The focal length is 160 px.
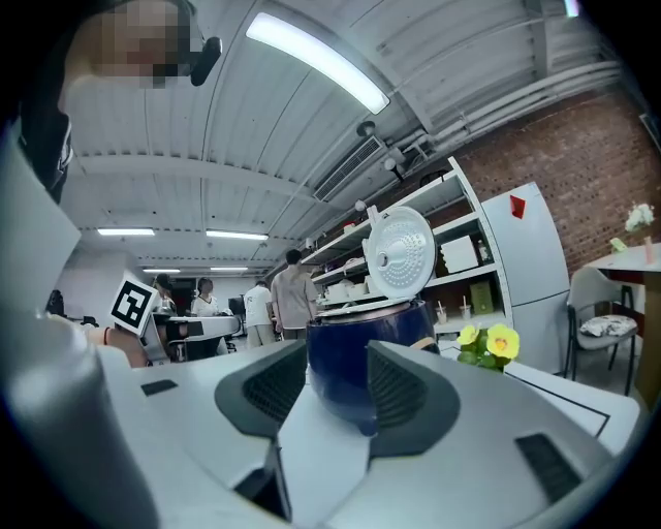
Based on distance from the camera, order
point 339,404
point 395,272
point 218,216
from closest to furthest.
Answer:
point 339,404 < point 395,272 < point 218,216

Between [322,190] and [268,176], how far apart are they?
0.825m

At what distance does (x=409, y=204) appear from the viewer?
4.769ft

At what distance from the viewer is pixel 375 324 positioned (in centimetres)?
21.5

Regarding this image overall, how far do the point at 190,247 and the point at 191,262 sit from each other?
100.0 cm

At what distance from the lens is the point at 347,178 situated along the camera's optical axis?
6.325 feet

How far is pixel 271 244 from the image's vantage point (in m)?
4.167

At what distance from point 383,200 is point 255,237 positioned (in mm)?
2428

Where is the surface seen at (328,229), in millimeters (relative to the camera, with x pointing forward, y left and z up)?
(3279, 127, 767)

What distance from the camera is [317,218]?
11.151 ft

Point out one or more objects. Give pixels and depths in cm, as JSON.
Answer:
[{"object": "cooker", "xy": [362, 356], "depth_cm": 20.5}]

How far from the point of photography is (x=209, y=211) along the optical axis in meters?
2.279

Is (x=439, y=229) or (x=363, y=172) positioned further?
(x=363, y=172)

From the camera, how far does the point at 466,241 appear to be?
3.363 feet

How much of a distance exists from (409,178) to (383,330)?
2.400m

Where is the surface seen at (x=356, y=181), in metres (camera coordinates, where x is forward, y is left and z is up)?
(1.992, -0.304, 1.169)

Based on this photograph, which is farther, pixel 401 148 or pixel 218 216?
pixel 218 216

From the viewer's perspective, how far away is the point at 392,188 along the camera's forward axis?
213.6cm
